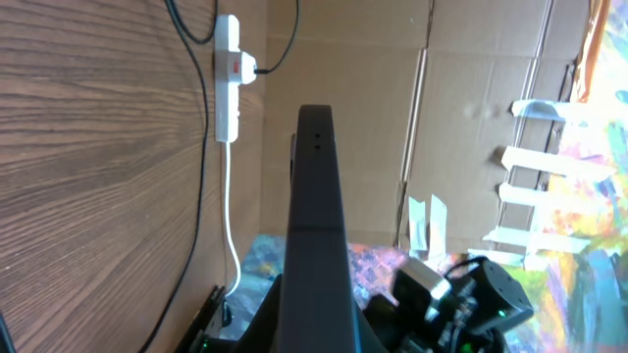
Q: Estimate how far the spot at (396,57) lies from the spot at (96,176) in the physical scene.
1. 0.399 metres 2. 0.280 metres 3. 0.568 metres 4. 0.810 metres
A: 4.
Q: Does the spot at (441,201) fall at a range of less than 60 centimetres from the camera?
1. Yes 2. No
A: 2.
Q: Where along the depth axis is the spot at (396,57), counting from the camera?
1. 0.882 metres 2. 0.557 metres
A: 1.
